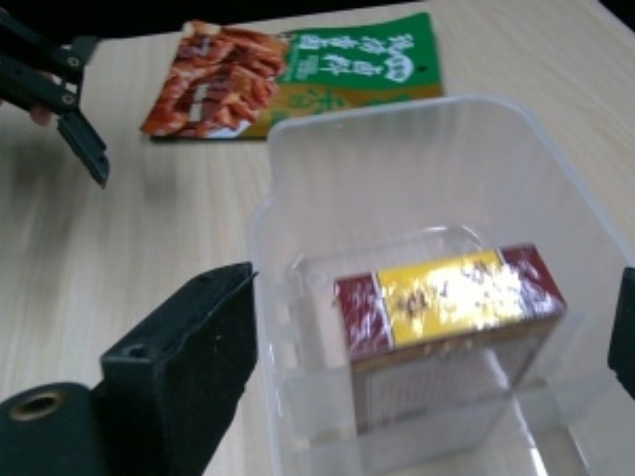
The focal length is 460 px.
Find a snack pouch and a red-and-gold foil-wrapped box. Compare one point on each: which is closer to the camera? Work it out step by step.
Snack pouch: at (251, 79), depth ≈ 37.2 cm
Red-and-gold foil-wrapped box: at (468, 309), depth ≈ 11.9 cm
Comparison: 11.9 < 37.2
Closer: red-and-gold foil-wrapped box
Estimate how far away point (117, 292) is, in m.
0.266
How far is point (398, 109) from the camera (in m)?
0.225
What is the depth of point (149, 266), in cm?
27.7
